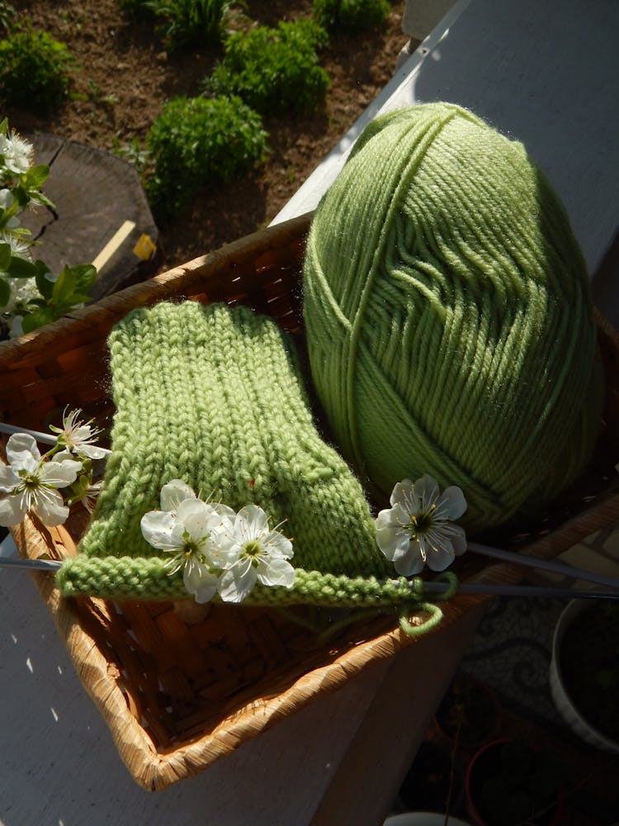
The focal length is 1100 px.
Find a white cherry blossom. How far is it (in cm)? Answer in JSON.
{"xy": [188, 538], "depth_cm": 33.8}
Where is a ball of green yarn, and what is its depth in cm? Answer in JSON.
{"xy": [452, 315], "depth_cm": 36.7}
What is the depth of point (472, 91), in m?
0.501
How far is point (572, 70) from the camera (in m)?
0.504
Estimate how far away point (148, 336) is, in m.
0.385
